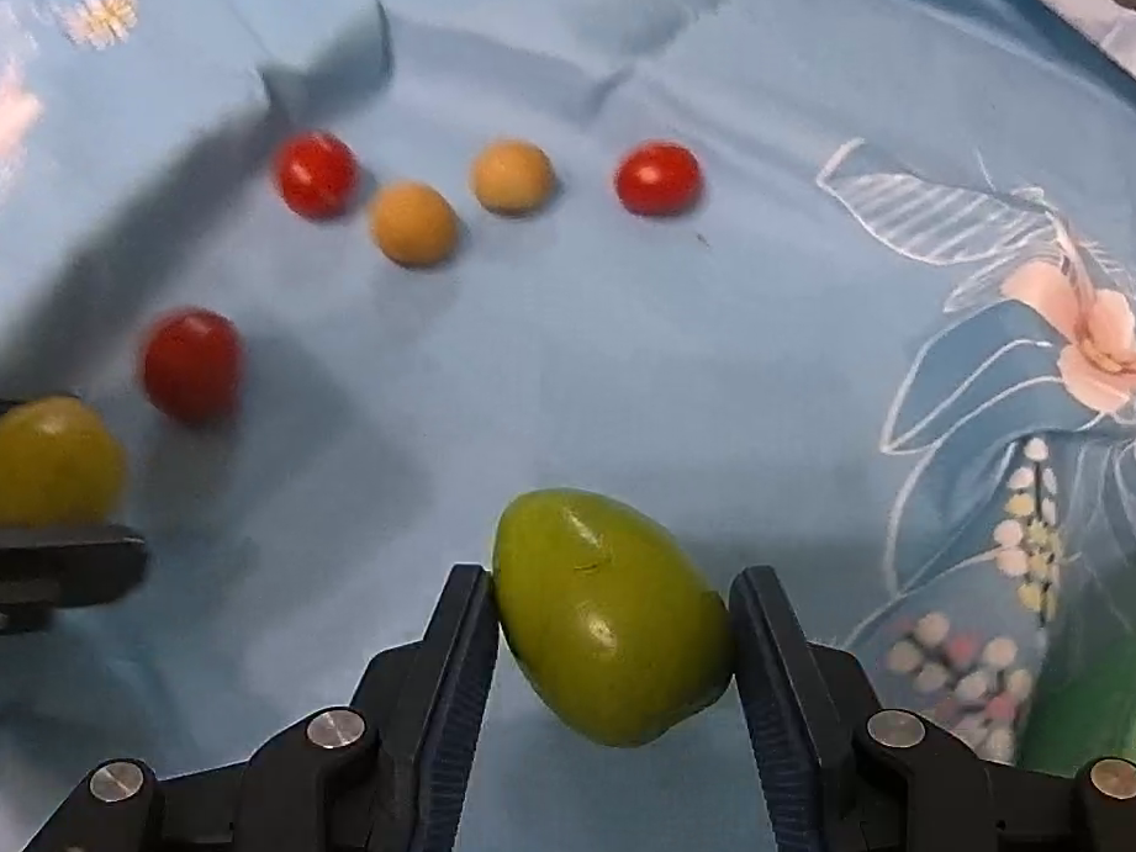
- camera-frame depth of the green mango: 4 inches.
